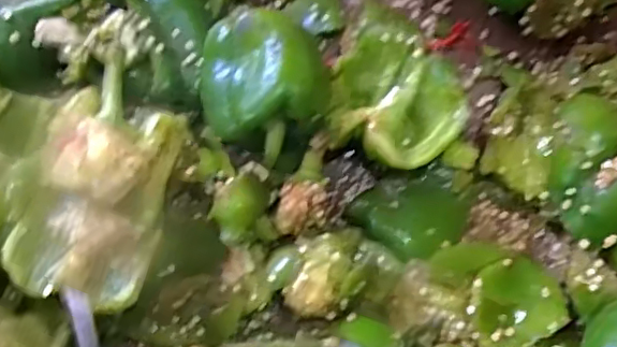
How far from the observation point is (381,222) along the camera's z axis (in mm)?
382

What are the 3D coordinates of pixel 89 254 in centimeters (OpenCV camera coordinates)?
(-11.1, 4.1, 33.1)

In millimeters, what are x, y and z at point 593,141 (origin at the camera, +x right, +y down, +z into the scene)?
(161, -18, 368)

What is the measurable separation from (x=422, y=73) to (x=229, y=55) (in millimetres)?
109

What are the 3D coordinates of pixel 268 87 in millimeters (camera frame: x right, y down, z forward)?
(-21, -45, 344)

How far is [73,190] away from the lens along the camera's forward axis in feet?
1.043

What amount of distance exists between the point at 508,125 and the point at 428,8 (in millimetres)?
101

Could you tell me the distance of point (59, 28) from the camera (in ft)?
1.215

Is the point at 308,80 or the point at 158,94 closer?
the point at 308,80

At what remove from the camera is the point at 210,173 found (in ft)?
1.164

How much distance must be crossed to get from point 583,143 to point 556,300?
0.089 meters

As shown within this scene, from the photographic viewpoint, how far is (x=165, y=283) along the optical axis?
366 mm

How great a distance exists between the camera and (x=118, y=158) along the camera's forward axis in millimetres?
320

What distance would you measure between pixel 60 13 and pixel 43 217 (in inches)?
4.75

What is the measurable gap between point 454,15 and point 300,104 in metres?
0.143

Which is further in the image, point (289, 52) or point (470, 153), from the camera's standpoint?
point (470, 153)

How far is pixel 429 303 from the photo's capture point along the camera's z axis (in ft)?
1.199

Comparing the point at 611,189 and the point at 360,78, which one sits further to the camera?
the point at 360,78

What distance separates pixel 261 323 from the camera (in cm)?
37.9

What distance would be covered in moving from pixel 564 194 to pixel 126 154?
243 mm

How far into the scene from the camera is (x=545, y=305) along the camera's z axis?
35.8cm
